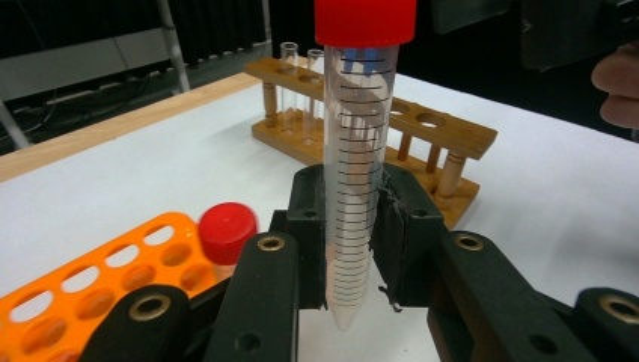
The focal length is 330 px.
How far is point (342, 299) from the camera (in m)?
0.10
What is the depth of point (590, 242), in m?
0.27
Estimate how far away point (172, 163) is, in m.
0.34
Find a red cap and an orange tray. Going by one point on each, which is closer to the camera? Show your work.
Red cap: pixel (356, 23), depth ≈ 5.8 cm
Orange tray: pixel (55, 311), depth ≈ 16.3 cm
Depths: 5.8 < 16.3
Answer: red cap
